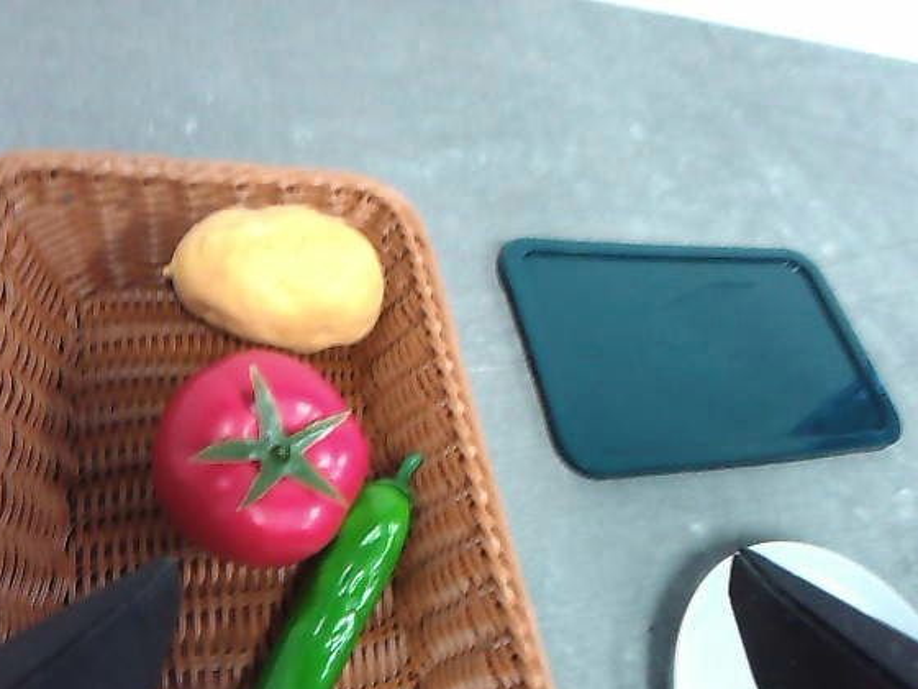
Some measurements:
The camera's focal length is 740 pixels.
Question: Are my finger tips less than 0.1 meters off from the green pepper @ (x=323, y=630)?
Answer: No.

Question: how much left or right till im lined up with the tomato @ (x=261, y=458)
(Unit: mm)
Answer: 71 millimeters left.

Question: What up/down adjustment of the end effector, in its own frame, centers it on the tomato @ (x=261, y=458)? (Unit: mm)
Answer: 43 millimeters down.

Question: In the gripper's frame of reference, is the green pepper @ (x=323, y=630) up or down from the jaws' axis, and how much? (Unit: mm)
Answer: 112 millimeters down.

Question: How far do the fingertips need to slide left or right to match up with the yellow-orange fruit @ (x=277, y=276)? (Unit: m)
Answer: 0.078 meters left.

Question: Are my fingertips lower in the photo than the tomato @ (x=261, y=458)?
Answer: Yes.

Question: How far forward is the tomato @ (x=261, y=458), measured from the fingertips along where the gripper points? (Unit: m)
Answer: Roughly 0.135 meters.

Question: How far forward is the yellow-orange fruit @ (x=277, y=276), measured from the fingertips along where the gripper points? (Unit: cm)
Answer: Roughly 21.0 centimeters.

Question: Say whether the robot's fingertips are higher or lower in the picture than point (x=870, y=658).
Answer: Higher.

